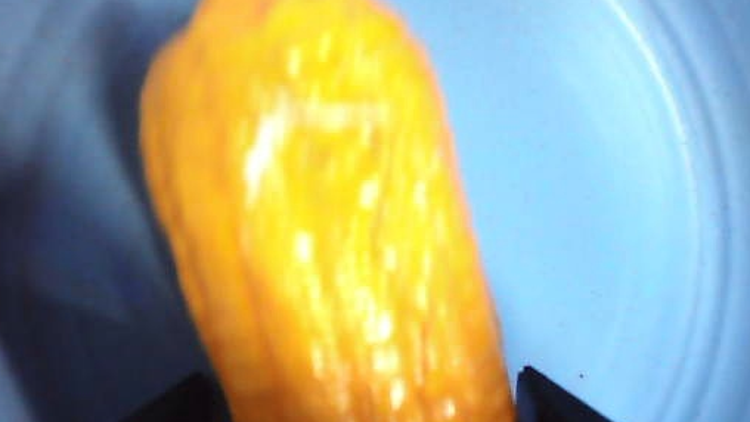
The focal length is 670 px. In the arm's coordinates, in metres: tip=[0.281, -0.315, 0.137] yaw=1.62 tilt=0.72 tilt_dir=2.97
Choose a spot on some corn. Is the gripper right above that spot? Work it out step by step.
Corn: pixel (340, 316)
Spot straight below the gripper: (370, 389)
Offset right in the image ≈ -0.011 m
Offset up in the image ≈ 0.006 m
Image right, in the arm's axes = (cos(yaw), sin(yaw)) = (cos(1.62), sin(1.62)) = (-0.049, 0.999)
Image up, in the arm's axes = (-sin(yaw), cos(yaw)) = (-0.999, -0.049)
Move = offset right * image right + offset up * image up = -0.011 * (-0.049, 0.999) + 0.006 * (-0.999, -0.049) = (-0.005, -0.011) m
Target = tip + move = (0.281, -0.315) + (-0.005, -0.011) = (0.276, -0.326) m
Length of the move = sqrt((-0.005)^2 + (-0.011)^2) = 0.012 m
Lined up (within 0.02 m)? 0.012 < 0.02, so yes
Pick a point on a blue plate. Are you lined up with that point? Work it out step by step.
Blue plate: pixel (650, 168)
Spot straight below the gripper: (370, 389)
Offset right in the image ≈ 0.078 m
Offset up in the image ≈ 0.059 m
Image right, in the arm's axes = (cos(yaw), sin(yaw)) = (cos(1.62), sin(1.62)) = (-0.049, 0.999)
Image up, in the arm's axes = (-sin(yaw), cos(yaw)) = (-0.999, -0.049)
Move = offset right * image right + offset up * image up = 0.078 * (-0.049, 0.999) + 0.059 * (-0.999, -0.049) = (-0.063, 0.075) m
Target = tip + move = (0.281, -0.315) + (-0.063, 0.075) = (0.218, -0.240) m
Length of the move = sqrt((-0.063)^2 + 0.075^2) = 0.098 m
Lined up (within 0.02 m)? 0.098 >= 0.02, so no
